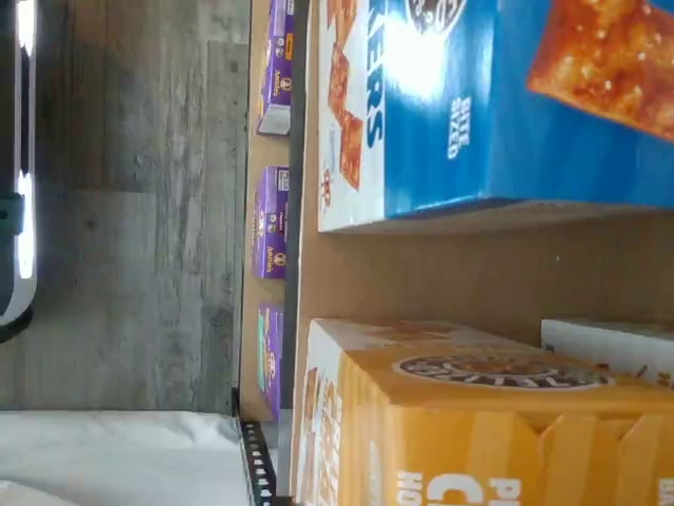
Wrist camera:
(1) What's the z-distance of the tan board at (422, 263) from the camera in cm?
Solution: That's 34.5 cm.
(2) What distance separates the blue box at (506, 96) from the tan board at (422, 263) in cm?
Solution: They're about 22.2 cm apart.
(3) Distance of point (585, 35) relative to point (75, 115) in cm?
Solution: approx 99.3 cm
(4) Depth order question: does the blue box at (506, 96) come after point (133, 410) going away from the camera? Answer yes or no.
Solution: no
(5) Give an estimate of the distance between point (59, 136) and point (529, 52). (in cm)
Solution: Estimated: 98.8 cm.
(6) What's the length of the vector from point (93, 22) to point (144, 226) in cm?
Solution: Looks like 32.2 cm.
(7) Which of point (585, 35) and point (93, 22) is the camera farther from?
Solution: Looks like point (93, 22).
